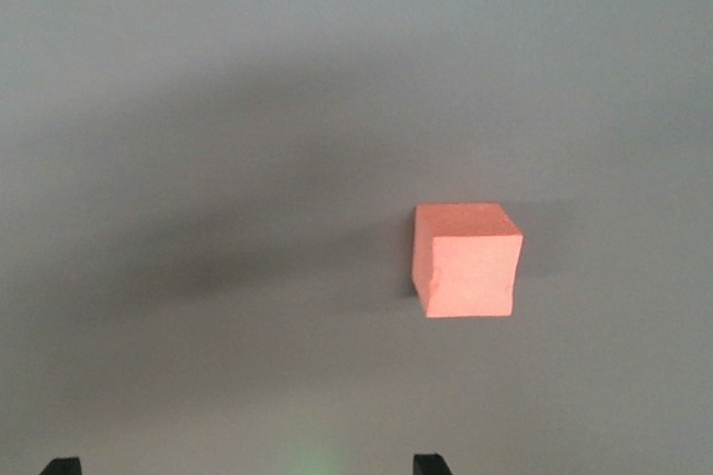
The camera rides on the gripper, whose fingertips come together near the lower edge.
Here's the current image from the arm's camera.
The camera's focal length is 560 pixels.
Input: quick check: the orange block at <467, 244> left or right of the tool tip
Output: right
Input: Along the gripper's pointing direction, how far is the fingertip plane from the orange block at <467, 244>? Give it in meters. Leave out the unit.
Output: 0.204
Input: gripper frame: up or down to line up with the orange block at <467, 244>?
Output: up
